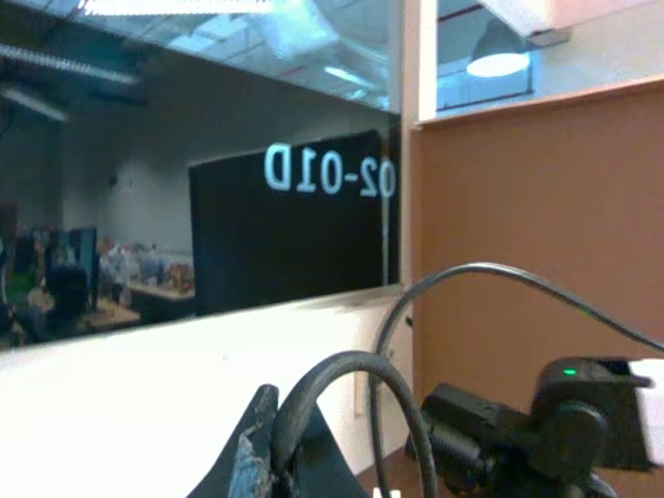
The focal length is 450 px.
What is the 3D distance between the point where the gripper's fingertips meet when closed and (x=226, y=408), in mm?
686

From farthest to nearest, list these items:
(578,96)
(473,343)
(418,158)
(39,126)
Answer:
1. (418,158)
2. (473,343)
3. (578,96)
4. (39,126)

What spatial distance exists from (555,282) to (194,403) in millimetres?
731

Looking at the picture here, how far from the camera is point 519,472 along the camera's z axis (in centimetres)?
34.1

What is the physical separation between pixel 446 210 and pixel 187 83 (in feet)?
2.160

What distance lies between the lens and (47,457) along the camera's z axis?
1.699 ft

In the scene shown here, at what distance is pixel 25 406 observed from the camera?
19.69 inches

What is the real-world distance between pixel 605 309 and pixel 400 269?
1.440 feet

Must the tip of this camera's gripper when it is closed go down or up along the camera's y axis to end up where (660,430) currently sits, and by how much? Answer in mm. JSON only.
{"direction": "down", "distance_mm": 80}

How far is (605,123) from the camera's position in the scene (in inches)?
34.83

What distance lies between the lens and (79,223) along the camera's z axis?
573 mm

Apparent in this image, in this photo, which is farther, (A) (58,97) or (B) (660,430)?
(A) (58,97)

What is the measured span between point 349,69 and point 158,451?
32.52 inches

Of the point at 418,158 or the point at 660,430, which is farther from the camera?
the point at 418,158

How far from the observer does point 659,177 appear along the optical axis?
836mm

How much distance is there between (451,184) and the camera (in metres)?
1.080

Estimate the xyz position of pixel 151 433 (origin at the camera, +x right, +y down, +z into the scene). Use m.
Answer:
(-0.259, 0.266, 0.622)

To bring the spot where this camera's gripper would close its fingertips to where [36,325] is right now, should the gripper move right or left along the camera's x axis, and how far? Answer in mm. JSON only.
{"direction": "left", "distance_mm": 364}

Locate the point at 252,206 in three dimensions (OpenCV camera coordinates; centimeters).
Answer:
(-14.3, -7.6, 79.7)

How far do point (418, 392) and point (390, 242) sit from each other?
1.241 ft

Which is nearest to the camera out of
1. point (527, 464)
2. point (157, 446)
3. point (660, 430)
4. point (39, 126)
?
point (660, 430)

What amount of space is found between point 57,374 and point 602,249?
936 millimetres

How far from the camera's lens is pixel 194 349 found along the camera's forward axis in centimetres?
67.5

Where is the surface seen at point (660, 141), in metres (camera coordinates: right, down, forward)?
(0.572, -0.188, 0.834)

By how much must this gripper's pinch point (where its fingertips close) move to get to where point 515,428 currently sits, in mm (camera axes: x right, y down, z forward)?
(144, 98, 247)

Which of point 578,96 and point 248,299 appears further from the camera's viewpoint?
point 578,96

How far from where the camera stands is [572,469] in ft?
1.015
